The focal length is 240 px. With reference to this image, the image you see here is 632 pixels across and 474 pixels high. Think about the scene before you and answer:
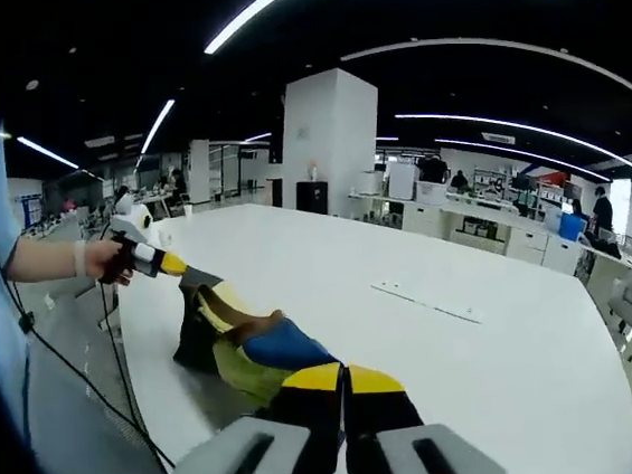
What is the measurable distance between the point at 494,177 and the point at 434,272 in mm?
6172

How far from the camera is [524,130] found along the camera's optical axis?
11.089 feet

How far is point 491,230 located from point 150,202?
7168mm

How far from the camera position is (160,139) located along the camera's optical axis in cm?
511.5

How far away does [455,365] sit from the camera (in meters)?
0.292

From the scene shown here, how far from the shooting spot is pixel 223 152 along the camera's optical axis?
6.067 metres

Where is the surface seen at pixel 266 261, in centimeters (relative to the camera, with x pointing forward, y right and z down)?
(74.4, -15.8, 7.6)

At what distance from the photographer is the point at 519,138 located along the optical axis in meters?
3.869

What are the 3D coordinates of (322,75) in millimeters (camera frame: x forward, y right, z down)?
(2627, 28, -2175)

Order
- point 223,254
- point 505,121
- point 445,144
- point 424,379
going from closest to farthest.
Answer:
point 424,379 < point 223,254 < point 505,121 < point 445,144

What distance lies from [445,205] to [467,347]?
94.68 inches

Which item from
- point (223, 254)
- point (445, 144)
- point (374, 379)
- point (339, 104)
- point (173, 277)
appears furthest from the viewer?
point (445, 144)

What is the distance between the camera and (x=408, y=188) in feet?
7.692

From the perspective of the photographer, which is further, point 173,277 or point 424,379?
point 173,277

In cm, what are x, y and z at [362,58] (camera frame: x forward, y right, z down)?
(241.4, 53.4, -237.6)

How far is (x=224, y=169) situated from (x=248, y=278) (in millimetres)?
6350

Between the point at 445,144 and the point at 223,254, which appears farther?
the point at 445,144

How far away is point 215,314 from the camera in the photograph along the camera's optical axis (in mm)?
223

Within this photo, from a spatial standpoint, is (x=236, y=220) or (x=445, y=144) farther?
(x=445, y=144)

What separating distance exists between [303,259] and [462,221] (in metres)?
4.276

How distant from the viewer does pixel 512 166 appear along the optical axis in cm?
447.2

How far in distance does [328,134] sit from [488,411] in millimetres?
3006

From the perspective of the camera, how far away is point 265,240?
3.144 ft
